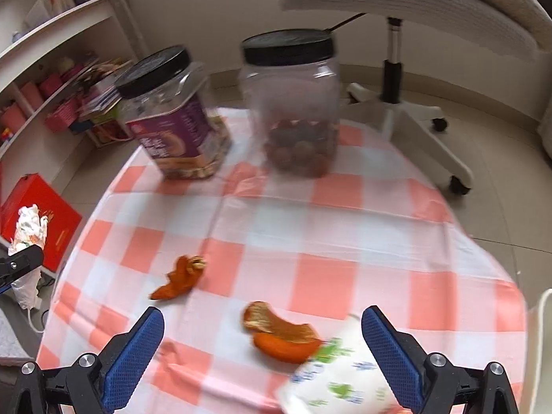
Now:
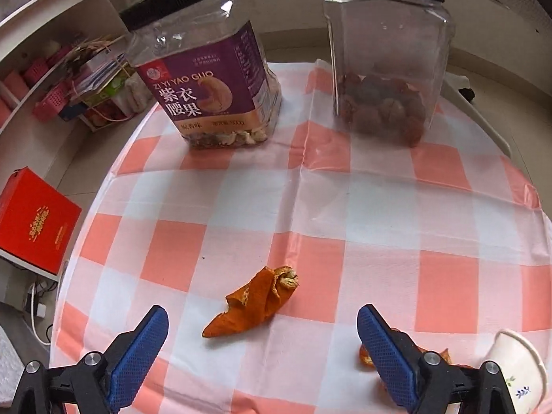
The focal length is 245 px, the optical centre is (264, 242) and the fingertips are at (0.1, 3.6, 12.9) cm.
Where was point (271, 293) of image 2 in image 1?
[186, 270]
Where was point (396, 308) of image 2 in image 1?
[275, 292]
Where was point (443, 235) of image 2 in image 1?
[325, 243]
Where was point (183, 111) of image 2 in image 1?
[156, 153]
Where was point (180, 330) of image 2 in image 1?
[139, 297]
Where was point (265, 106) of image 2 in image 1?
[210, 151]
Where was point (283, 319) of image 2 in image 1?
[197, 291]
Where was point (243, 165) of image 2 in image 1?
[194, 192]
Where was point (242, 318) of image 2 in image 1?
[173, 288]
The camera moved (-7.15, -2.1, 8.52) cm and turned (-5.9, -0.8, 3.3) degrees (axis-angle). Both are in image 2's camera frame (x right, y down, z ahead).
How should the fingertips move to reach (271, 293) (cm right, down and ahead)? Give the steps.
Same point in image 1: (186, 270)
Lens distortion: small
Corrected for the turn = (186, 270) rotated by (5.9, 0.8, -3.3) degrees = (191, 249)
Shift in x = 191 - 271 = -80 px
Pixels from centre = 191 - 264 = -73 px
Depth = (focal length × move right - pixels from centre × move ahead) / shift = (245 × (-7.15) - (-73) × 8.52) / (-80) = (-1751.75 - (-621.96)) / (-80) = -1129.79 / (-80) = 14.1 cm
Right of the camera = (x - centre x) × depth / focal length = (271 - 264) × 14.1 / 245 = 0.4 cm
Down from the camera = (y - centre y) × depth / focal length = (293 - 242) × 14.1 / 245 = 2.9 cm
Offset = (right, down, depth) - fingertips = (0.4, 2.9, 14.1) - (0.1, 3.6, 12.9) = (0.3, -0.7, 1.2) cm
Between the fingers? maybe
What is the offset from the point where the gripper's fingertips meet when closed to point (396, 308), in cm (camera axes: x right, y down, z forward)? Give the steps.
Same point in image 1: (275, 292)
Lens distortion: too large to triangulate
Depth ≈ 13.8 cm
Right of the camera ≈ 8.6 cm
Down from the camera ≈ 4.3 cm
Offset = (right, down, depth) - fingertips = (8.6, 4.3, 13.8) - (0.1, 3.6, 12.9) = (8.5, 0.7, 0.9) cm
Between the fingers? no
